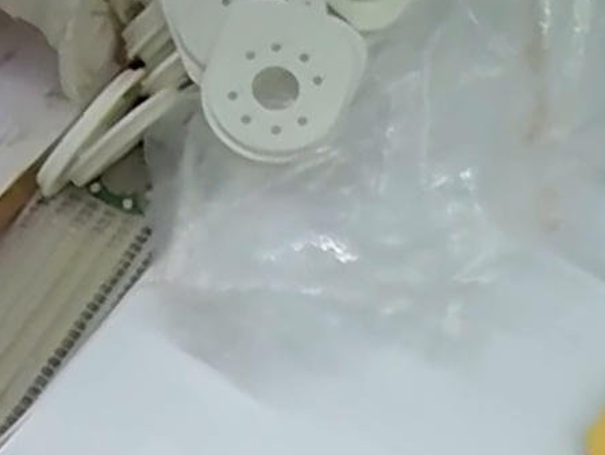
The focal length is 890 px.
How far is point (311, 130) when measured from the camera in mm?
281

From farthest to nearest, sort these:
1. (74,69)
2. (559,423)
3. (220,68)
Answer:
(74,69) → (220,68) → (559,423)

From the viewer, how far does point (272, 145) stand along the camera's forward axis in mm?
279

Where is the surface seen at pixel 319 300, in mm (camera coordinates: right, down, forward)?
(5, 22, 265)

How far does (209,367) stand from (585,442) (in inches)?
4.30

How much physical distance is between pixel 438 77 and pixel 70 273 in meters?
0.15

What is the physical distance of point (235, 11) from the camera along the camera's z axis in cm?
29.5

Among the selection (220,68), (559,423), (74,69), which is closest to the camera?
(559,423)

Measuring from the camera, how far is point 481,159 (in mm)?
287

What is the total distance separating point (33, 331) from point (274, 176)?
0.366 ft

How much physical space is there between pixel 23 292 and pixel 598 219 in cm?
20.4

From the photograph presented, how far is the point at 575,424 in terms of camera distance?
257mm

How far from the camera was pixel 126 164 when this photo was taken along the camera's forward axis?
349 millimetres

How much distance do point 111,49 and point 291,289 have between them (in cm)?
13.0

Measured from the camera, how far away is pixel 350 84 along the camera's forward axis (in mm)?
288

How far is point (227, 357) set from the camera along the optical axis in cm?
26.2

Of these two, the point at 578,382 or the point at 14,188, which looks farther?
the point at 14,188

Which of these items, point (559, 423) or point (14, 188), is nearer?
point (559, 423)

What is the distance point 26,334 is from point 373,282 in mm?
132

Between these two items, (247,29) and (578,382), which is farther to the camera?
(247,29)

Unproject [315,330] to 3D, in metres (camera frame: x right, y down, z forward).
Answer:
(0.004, 0.030, 0.264)

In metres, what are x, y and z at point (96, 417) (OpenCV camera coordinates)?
(-0.061, 0.056, 0.265)

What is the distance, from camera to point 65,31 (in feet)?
0.97
